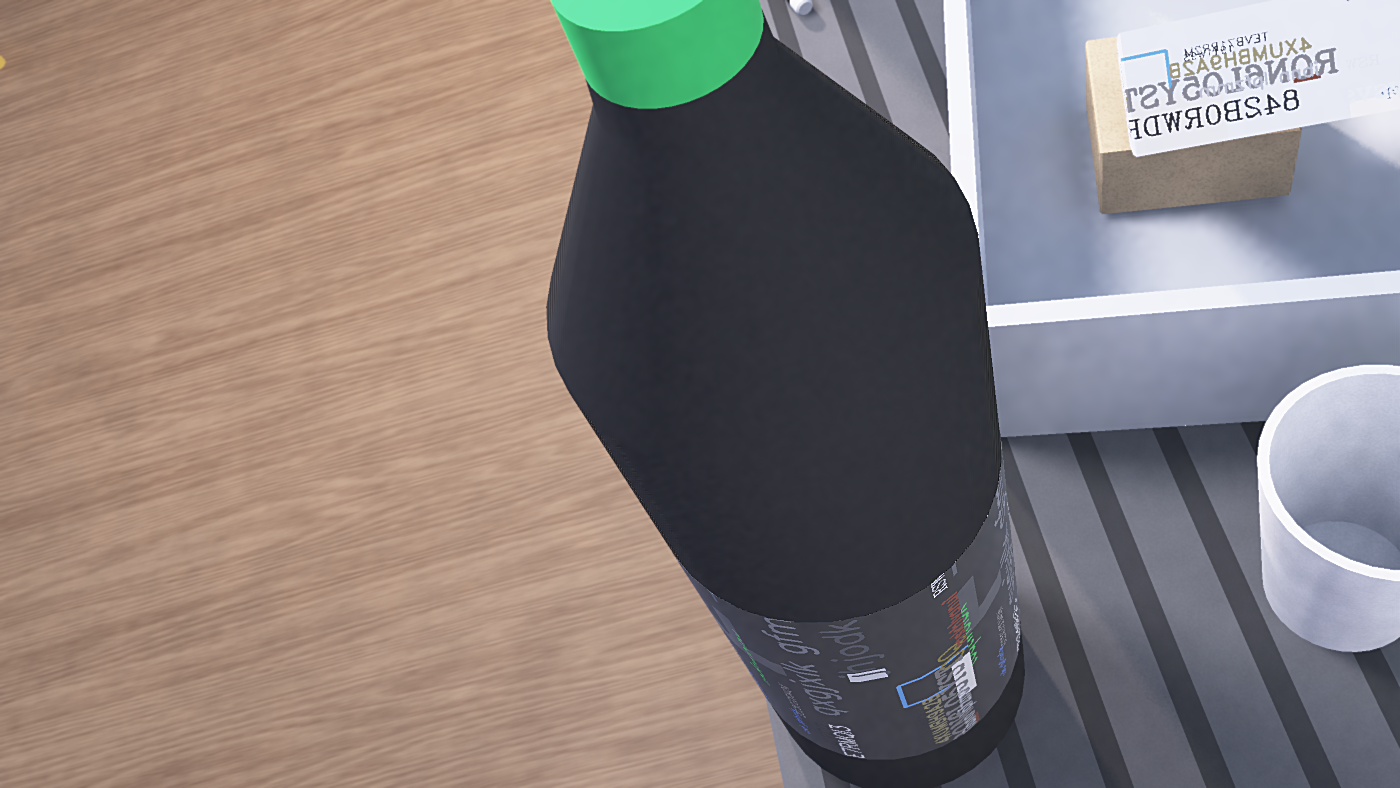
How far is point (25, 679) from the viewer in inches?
50.47

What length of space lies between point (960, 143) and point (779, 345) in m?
0.270

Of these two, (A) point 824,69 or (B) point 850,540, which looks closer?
(B) point 850,540

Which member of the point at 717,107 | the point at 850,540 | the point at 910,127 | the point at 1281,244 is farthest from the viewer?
the point at 910,127

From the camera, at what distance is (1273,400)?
44.4 cm

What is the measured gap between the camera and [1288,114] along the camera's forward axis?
0.380m

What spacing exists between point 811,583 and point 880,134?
0.100 metres

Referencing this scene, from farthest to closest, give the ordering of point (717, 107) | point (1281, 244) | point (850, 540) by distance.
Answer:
point (1281, 244) → point (850, 540) → point (717, 107)

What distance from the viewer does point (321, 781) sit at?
1.141m

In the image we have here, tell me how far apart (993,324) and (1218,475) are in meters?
0.107

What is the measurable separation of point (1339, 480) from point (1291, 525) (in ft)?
0.239

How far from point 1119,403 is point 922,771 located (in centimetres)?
15.0

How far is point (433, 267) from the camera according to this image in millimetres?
1438

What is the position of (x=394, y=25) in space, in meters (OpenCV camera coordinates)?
(-0.407, -0.491, 1.686)

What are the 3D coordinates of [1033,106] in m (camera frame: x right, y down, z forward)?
(0.146, -0.126, 0.554)

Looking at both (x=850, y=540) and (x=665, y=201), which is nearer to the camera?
(x=665, y=201)

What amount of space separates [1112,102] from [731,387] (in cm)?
33.7

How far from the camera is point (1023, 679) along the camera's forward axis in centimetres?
42.6

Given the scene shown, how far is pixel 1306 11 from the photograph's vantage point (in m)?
0.373

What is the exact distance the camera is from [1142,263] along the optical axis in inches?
19.65

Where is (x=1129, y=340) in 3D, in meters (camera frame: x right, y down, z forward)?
(0.142, -0.018, 0.418)

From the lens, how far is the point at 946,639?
32.2 centimetres

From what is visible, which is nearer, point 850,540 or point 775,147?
point 775,147
